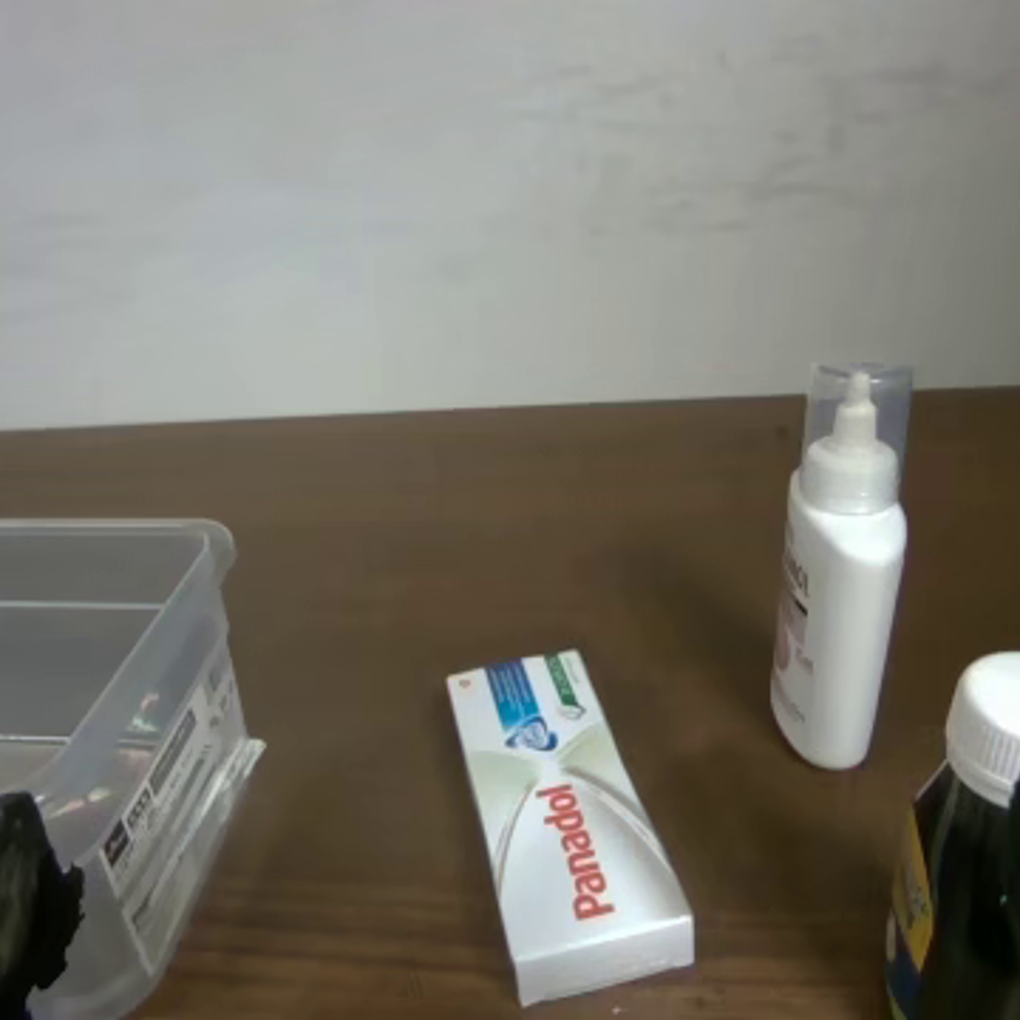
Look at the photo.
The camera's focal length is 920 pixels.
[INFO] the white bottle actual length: 14.0 cm
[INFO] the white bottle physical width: 3.4 cm
